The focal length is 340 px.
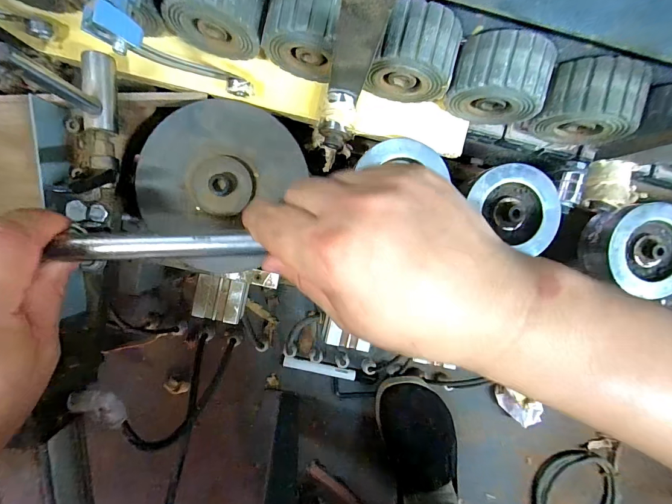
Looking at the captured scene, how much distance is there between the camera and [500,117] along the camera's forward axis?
0.244m

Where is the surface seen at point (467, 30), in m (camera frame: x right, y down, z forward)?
(0.078, -0.133, 0.214)

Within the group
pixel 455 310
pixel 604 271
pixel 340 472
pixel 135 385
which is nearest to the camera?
pixel 455 310

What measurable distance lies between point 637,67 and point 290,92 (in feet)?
0.706

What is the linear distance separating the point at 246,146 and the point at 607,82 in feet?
0.746

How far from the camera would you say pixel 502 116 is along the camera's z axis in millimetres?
242

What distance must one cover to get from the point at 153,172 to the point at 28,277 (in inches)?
4.40

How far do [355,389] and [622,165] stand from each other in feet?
1.322

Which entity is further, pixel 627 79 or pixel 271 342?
pixel 271 342

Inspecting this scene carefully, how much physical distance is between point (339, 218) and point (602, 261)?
24.5 centimetres

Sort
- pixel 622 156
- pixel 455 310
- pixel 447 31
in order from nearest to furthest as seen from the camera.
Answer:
1. pixel 455 310
2. pixel 447 31
3. pixel 622 156

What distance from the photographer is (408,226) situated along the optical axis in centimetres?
14.4

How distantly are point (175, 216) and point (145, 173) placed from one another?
0.118ft

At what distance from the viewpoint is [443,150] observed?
0.891ft

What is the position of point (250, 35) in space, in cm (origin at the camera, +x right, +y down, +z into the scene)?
(-5.3, -13.1, 20.7)

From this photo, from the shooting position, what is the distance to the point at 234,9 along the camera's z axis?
0.628ft

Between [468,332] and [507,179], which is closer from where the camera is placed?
[468,332]

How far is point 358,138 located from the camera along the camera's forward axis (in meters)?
0.276

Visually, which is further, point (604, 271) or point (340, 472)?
point (340, 472)

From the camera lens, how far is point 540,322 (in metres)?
0.140

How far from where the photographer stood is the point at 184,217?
0.240 metres

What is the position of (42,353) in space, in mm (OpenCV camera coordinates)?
(-146, 50, 160)

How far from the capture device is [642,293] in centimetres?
27.1
